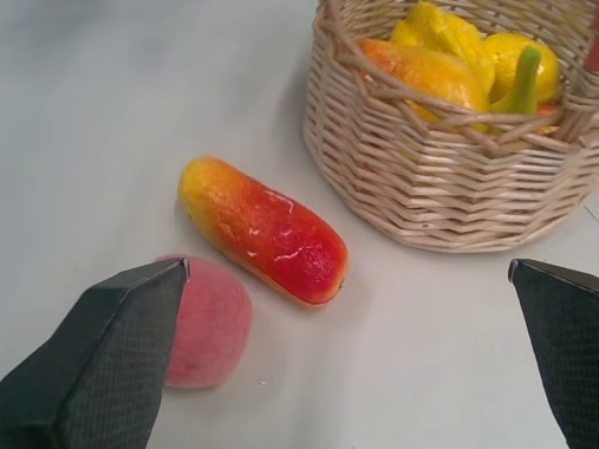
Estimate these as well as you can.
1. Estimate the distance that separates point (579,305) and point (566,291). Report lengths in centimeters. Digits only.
0.5
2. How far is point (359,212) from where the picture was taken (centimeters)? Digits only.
29.2
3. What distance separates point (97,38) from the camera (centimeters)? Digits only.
39.6
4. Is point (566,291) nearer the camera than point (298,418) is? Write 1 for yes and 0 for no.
1
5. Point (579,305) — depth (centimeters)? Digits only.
7.6
